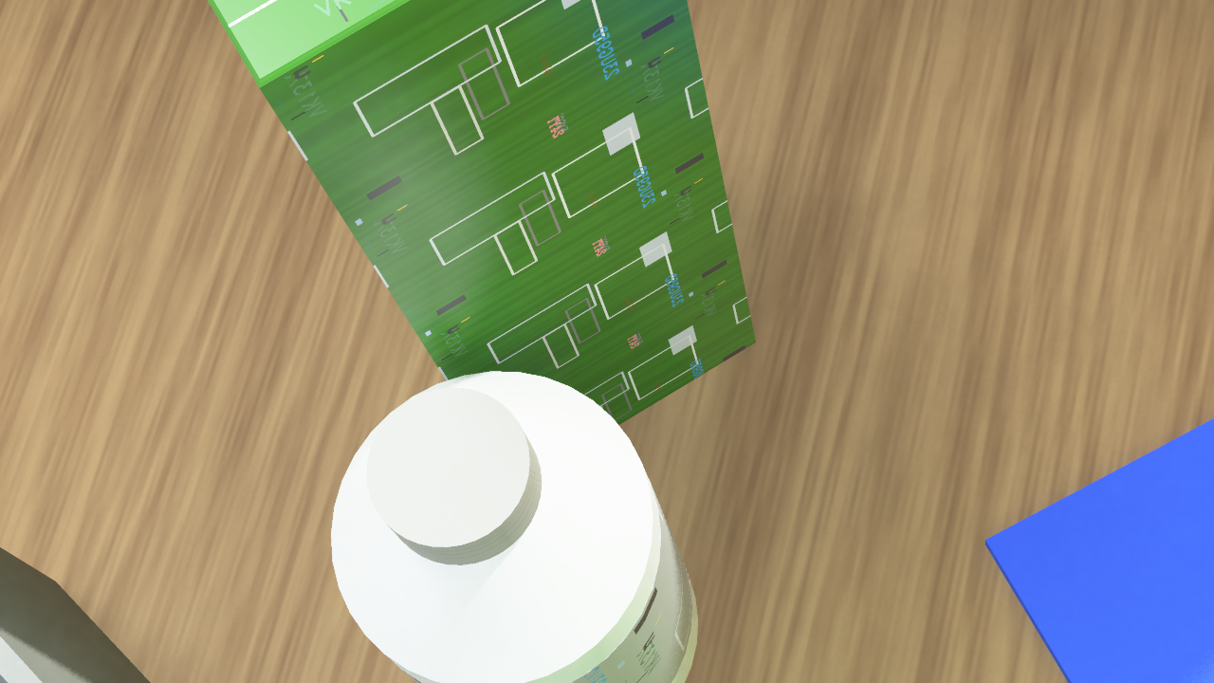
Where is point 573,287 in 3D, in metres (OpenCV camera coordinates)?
(-0.007, -0.011, 0.422)

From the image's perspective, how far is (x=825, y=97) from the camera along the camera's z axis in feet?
1.73

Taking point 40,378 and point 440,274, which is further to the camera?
point 40,378

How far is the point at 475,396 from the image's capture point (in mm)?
369

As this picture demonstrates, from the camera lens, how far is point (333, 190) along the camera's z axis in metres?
0.34

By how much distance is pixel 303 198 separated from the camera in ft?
1.76

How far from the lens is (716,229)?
43.5cm

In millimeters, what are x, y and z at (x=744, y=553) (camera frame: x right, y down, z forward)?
(33, 51, 488)

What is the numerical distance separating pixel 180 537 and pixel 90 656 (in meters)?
0.06

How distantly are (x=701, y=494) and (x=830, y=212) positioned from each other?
3.18 inches

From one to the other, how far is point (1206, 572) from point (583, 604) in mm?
163

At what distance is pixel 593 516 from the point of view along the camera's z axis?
1.269ft

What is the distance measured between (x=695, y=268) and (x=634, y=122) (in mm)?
77

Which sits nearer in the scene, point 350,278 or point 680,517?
point 680,517

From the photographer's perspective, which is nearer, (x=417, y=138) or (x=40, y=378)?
(x=417, y=138)

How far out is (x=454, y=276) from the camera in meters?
0.39

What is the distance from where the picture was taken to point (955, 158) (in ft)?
1.69
